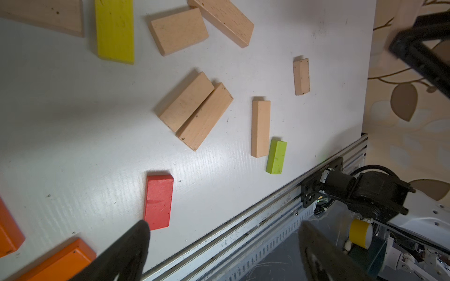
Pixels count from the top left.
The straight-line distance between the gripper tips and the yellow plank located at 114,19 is 0.186 metres.
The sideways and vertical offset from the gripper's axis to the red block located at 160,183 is 0.075 metres left and 0.038 metres down.
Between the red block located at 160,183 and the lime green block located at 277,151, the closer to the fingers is the red block.
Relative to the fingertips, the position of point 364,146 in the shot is higher.
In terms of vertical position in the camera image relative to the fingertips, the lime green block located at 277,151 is further up.
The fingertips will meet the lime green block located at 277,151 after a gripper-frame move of 0.099 metres right, 0.060 metres down and 0.186 metres forward.
